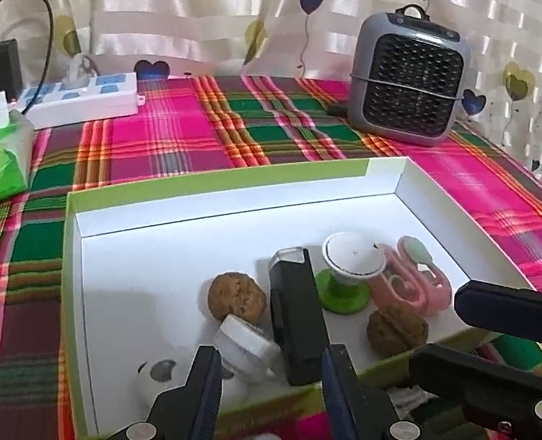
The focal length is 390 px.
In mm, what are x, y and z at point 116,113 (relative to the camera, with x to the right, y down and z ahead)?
(-157, -111, 370)

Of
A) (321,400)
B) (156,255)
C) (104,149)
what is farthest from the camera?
(104,149)

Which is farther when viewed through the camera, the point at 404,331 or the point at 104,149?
the point at 104,149

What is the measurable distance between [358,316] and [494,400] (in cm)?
11.3

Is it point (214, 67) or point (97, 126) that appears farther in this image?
point (214, 67)

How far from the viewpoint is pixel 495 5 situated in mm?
458

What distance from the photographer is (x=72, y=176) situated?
280mm

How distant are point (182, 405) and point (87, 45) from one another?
465mm

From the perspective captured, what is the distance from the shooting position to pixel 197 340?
0.595 feet

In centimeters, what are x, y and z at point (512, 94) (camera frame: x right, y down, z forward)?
(43.9, -24.0, 59.5)

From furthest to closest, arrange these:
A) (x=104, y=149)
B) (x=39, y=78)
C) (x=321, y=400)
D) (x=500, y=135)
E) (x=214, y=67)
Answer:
(x=500, y=135) > (x=214, y=67) > (x=39, y=78) > (x=104, y=149) > (x=321, y=400)

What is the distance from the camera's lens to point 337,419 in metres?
0.09

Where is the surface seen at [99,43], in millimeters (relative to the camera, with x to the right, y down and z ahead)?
(-206, -219, 410)

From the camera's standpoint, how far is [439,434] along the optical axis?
15.2 centimetres

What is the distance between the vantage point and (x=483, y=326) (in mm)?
131

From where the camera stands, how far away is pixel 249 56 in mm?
492

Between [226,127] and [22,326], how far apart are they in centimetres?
26.6

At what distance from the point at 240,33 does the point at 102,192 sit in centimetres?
34.2

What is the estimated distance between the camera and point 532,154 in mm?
770

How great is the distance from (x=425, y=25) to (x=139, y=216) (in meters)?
0.32

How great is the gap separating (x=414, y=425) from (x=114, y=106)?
385mm

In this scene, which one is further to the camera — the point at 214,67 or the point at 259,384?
the point at 214,67

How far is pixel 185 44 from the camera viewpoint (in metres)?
0.45
